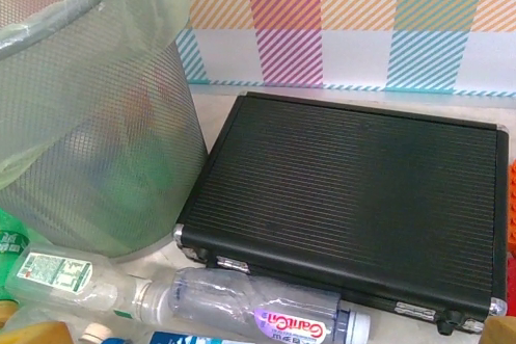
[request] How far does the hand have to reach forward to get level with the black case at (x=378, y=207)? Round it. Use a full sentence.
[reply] The forward offset of the black case at (x=378, y=207) from the gripper's fingertips along the approach axis is 0.26 m.
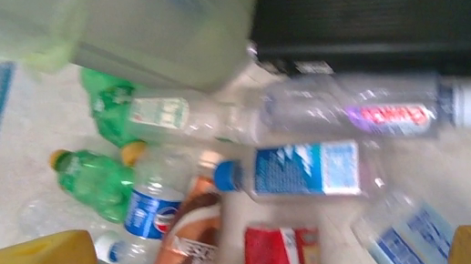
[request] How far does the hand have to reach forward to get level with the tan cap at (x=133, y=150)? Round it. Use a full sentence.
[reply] The forward offset of the tan cap at (x=133, y=150) from the gripper's fingertips along the approach axis is 0.28 m.
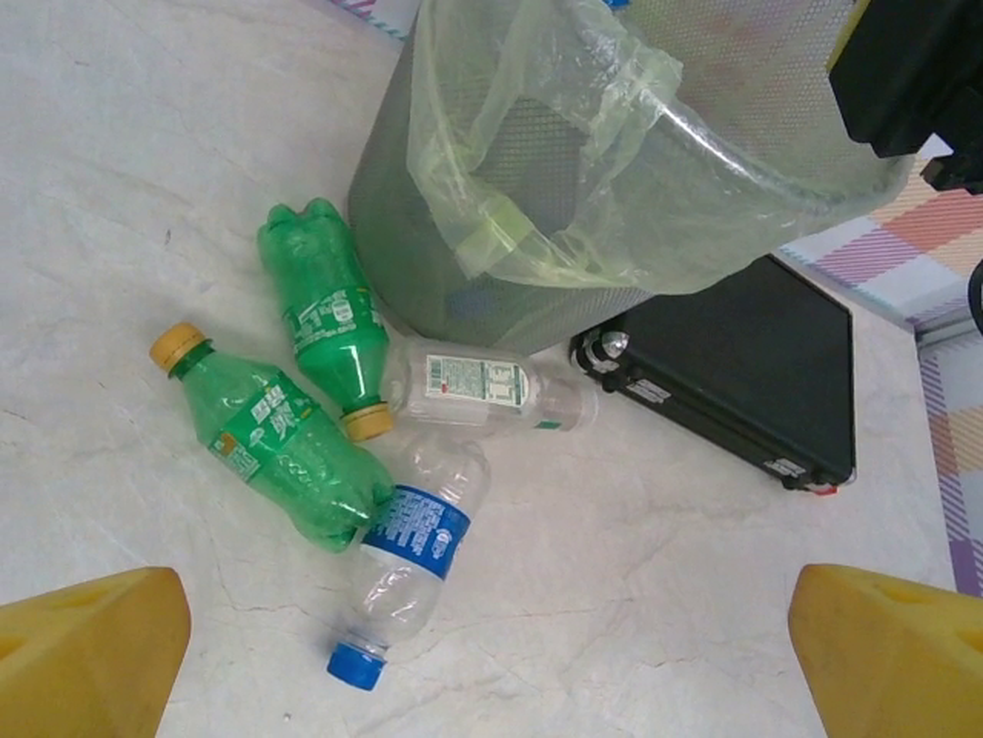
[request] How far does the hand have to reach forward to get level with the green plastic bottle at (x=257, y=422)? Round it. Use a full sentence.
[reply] The forward offset of the green plastic bottle at (x=257, y=422) from the gripper's fingertips along the approach axis is 0.22 m.
